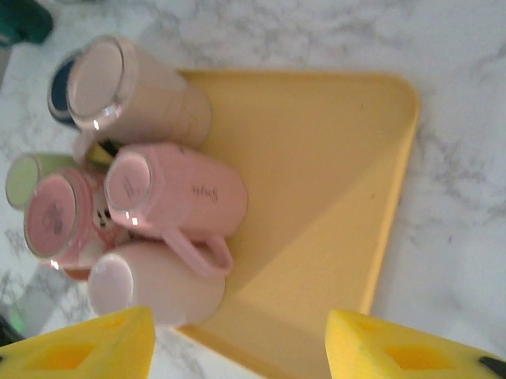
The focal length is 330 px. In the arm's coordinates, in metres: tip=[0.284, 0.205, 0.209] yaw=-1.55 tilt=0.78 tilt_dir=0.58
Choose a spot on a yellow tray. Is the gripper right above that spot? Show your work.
Yellow tray: pixel (317, 142)
Where the gripper would land: (354, 287)
Offset right in the picture ≈ -0.023 m
Offset up in the picture ≈ 0.125 m
Picture right, in the arm's axes = (cos(yaw), sin(yaw)) = (cos(-1.55), sin(-1.55)) = (0.021, -1.000)
Picture up, in the arm's axes = (-sin(yaw), cos(yaw)) = (1.000, 0.021)
Move = offset right × picture right + offset up × picture up = -0.023 × (0.021, -1.000) + 0.125 × (1.000, 0.021) = (0.125, 0.026) m
New position = tip + move = (0.284, 0.205) + (0.125, 0.026) = (0.409, 0.231) m
Length of the move = √(0.125² + 0.026²) = 0.128 m
Lined up (within 0.02 m)? 0.128 ≥ 0.02, so no
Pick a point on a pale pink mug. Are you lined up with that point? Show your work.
Pale pink mug: pixel (174, 194)
Where the gripper would land: (354, 287)
Offset right in the picture ≈ -0.102 m
Offset up in the picture ≈ 0.066 m
Picture right, in the arm's axes = (cos(yaw), sin(yaw)) = (cos(-1.55), sin(-1.55)) = (0.021, -1.000)
Picture up, in the arm's axes = (-sin(yaw), cos(yaw)) = (1.000, 0.021)
Move = offset right × picture right + offset up × picture up = -0.102 × (0.021, -1.000) + 0.066 × (1.000, 0.021) = (0.064, 0.103) m
New position = tip + move = (0.284, 0.205) + (0.064, 0.103) = (0.348, 0.308) m
Length of the move = √(0.064² + 0.103²) = 0.121 m
Lined up (within 0.02 m)? 0.121 ≥ 0.02, so no
